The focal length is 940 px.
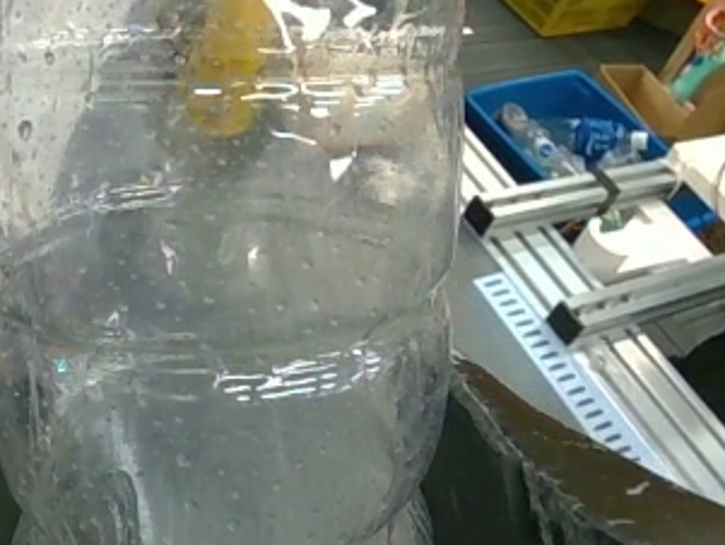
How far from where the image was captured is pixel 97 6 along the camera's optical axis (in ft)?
0.268

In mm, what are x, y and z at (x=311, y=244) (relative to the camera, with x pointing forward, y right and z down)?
(91, -5, -3)

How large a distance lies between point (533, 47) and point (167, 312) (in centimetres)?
284.1

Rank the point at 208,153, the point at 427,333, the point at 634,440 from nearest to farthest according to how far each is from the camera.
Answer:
the point at 208,153 < the point at 427,333 < the point at 634,440

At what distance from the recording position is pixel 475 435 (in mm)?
105

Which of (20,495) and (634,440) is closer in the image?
(20,495)

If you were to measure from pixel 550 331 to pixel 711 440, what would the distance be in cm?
14.7

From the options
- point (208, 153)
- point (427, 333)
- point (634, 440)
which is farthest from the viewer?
point (634, 440)

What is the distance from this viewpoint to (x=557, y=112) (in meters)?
1.812

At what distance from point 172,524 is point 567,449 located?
40mm

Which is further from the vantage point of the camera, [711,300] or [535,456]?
[711,300]

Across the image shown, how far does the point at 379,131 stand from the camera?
0.305 ft

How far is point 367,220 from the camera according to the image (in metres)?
0.094

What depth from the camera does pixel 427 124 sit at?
0.099 m

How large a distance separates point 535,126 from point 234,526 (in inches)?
63.76

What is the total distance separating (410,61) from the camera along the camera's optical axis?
0.095m

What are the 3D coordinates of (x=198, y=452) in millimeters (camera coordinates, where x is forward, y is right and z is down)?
(92, -16, 18)

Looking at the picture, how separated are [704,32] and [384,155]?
8.744ft

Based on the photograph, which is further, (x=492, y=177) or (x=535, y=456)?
(x=492, y=177)

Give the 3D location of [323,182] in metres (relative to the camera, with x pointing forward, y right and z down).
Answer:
(0.091, -0.004, -0.009)

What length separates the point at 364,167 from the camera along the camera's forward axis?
9.3 cm

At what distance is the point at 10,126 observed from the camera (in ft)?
0.277

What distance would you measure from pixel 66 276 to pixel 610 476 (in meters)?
0.054
